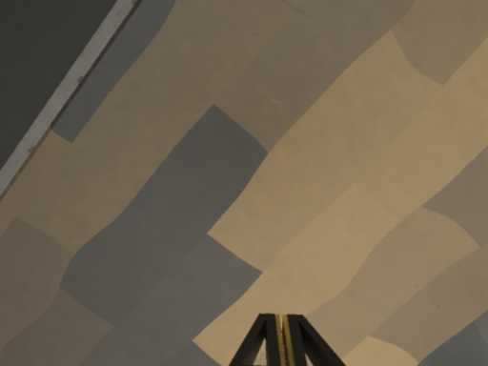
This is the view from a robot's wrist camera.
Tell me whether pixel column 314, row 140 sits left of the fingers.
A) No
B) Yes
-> A
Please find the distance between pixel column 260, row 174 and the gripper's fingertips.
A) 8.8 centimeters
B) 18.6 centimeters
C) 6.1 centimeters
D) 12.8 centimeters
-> C
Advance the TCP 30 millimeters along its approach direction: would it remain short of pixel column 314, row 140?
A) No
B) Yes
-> B
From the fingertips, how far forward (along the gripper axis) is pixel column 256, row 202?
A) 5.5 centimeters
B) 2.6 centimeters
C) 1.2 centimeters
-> A
